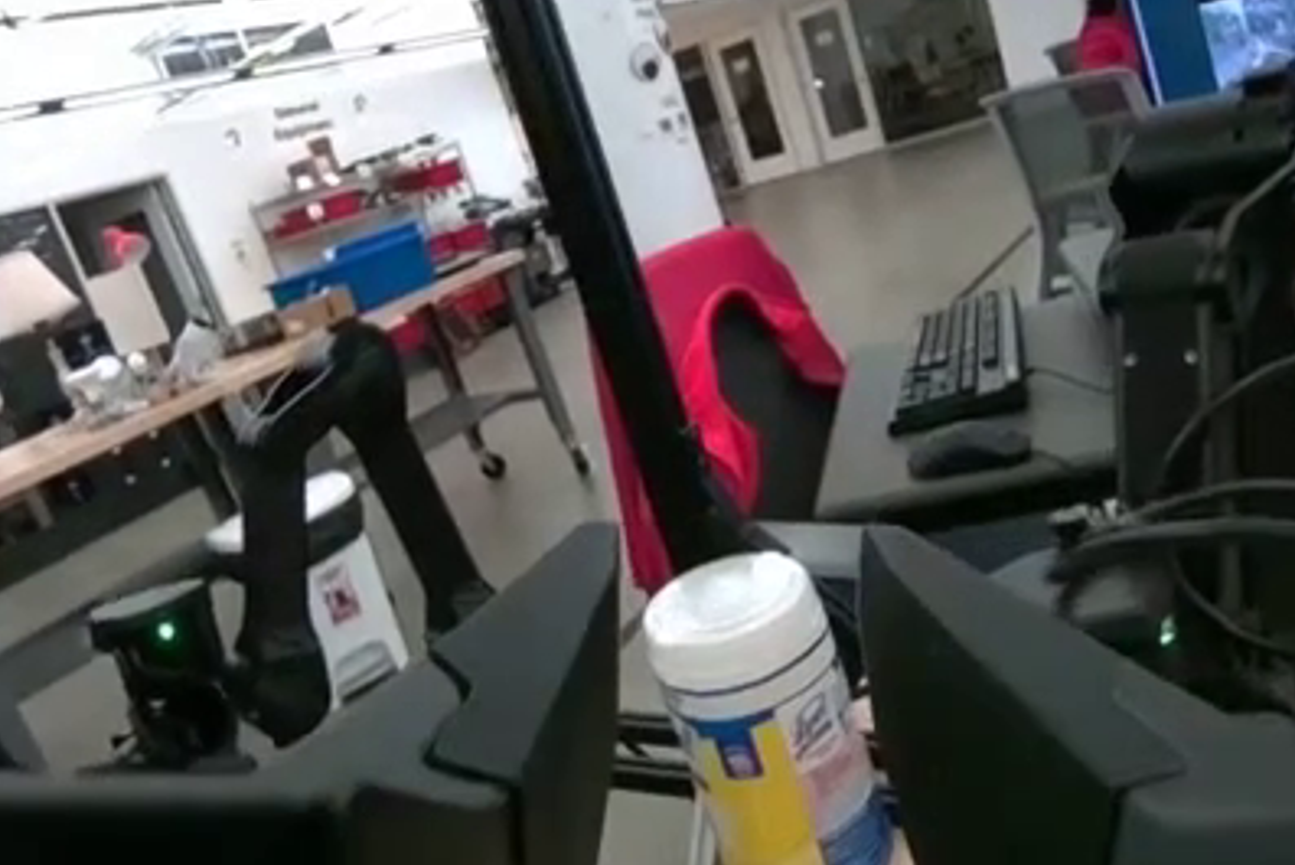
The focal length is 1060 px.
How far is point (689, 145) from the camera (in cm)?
467.3
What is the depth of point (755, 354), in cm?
163.7
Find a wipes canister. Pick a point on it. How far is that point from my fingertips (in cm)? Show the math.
Where the fingertips would meet: pixel (742, 566), depth: about 10.9 cm
Wipes canister: pixel (774, 752), depth: about 59.7 cm
Forward = object depth - fingertip depth = 59.7 - 10.9 = 48.8 cm
Right of the fingertips: about 6.6 cm
Down from the fingertips: about 18.8 cm
Distance = sqrt(forward^2 + right^2 + down^2) = sqrt(48.8^2 + 6.6^2 + 18.8^2) = 52.7 cm
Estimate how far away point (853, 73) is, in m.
5.222
